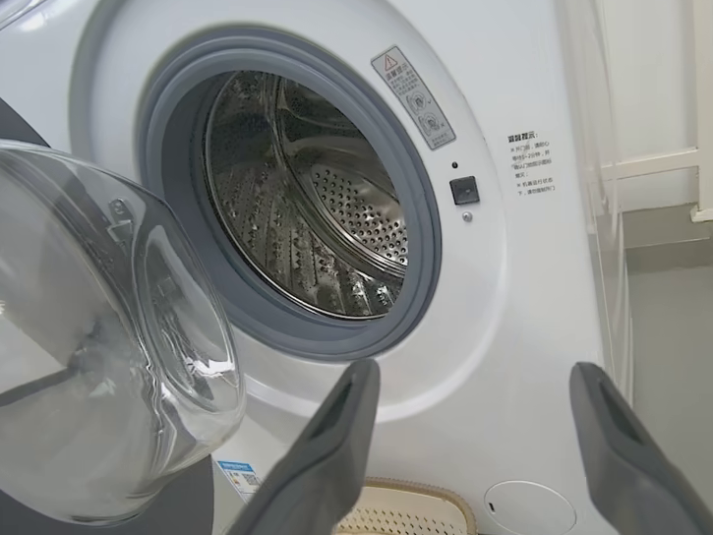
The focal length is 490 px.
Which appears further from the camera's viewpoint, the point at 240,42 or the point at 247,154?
the point at 247,154

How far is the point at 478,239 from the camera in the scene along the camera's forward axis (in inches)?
15.84

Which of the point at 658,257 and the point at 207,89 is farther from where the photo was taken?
the point at 658,257

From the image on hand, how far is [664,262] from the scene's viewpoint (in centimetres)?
94.9

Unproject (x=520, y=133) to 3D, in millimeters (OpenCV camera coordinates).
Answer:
(114, -95, 330)

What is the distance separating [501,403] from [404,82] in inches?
11.87

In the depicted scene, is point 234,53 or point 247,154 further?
point 247,154

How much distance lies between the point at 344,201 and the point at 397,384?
0.401 m

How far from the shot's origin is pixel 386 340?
0.504 meters

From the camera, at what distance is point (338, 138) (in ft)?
2.513

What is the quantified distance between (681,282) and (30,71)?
1091 mm

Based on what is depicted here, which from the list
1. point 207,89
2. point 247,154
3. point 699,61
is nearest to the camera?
point 207,89

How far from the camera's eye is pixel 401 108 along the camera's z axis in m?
0.384

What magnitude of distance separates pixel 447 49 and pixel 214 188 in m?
0.370

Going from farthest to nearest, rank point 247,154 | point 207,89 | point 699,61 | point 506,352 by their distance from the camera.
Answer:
1. point 699,61
2. point 247,154
3. point 207,89
4. point 506,352

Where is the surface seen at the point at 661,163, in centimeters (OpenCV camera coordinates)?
(65.0, -22.8, 94.8)

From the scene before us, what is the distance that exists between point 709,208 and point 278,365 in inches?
37.98

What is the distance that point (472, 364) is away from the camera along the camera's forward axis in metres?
0.448

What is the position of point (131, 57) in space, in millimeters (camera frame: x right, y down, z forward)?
(-197, -186, 484)

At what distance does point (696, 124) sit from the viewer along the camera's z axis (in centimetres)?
92.2

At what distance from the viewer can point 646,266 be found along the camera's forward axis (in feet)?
3.180

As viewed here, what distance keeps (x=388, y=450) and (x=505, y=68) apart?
42.4cm

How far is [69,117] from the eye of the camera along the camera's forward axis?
1.756 ft
